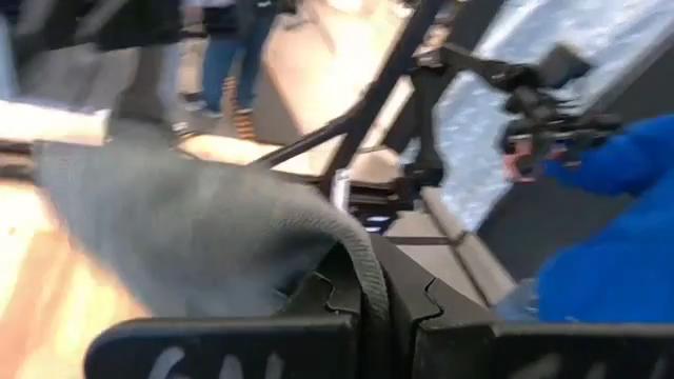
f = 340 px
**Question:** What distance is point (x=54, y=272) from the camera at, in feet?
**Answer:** From where the picture was taken, point (x=54, y=272) is about 1.5 feet away.

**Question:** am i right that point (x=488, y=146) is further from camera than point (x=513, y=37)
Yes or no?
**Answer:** Yes.

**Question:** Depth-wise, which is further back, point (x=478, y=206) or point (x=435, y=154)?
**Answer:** Measured from the camera, the farther of point (x=478, y=206) and point (x=435, y=154) is point (x=478, y=206).

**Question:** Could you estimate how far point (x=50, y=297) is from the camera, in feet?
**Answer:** In this image, the depth of point (x=50, y=297) is roughly 1.4 feet.

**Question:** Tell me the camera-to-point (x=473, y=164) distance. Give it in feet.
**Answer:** Measured from the camera, point (x=473, y=164) is 8.5 feet away.

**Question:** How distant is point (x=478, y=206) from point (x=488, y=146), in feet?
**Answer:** Point (x=488, y=146) and point (x=478, y=206) are 1.5 feet apart.

